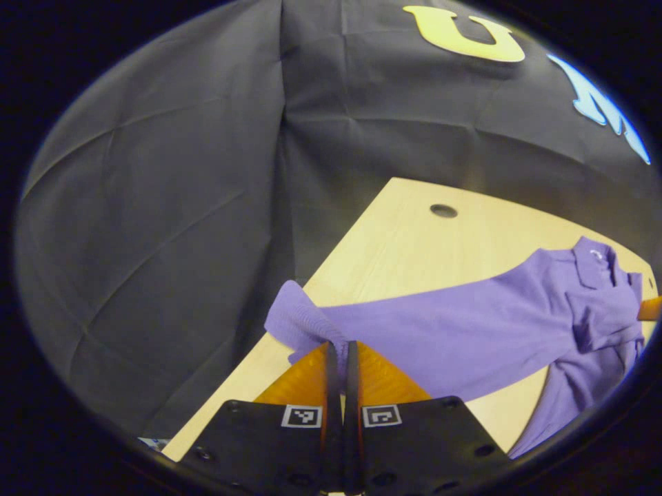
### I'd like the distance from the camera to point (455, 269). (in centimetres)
26.0

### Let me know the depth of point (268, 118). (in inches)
26.4

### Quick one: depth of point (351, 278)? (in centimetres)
26.6

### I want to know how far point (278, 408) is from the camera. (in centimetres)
6.3

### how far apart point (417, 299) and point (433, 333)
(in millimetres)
47

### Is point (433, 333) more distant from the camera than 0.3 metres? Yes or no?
No

